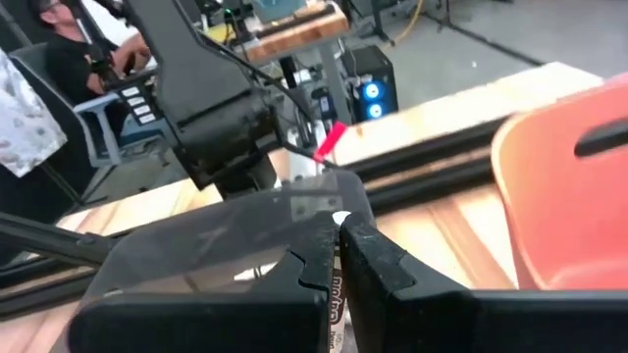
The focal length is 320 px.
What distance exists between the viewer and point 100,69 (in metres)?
1.402

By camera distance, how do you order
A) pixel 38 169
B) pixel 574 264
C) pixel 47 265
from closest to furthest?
pixel 574 264
pixel 47 265
pixel 38 169

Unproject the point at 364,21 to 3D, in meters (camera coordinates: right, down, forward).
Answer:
(0.674, -1.984, 4.063)

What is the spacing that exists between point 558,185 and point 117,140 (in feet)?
6.835

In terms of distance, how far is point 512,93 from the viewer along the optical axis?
395mm

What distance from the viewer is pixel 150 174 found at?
2.460m

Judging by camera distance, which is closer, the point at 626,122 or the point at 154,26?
the point at 626,122

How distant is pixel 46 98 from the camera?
8.138ft

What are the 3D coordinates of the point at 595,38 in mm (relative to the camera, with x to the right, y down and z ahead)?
(1938, -939, 2162)

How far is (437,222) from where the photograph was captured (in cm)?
27.1

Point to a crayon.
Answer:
[337, 294]

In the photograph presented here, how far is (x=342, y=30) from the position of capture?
3.861 ft

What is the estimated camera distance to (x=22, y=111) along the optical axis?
2271 millimetres

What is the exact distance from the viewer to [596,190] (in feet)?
0.577

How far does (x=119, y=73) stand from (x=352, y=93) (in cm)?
109.4

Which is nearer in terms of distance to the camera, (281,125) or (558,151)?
(558,151)

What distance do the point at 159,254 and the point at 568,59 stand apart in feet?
8.763

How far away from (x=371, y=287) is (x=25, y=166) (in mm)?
2944
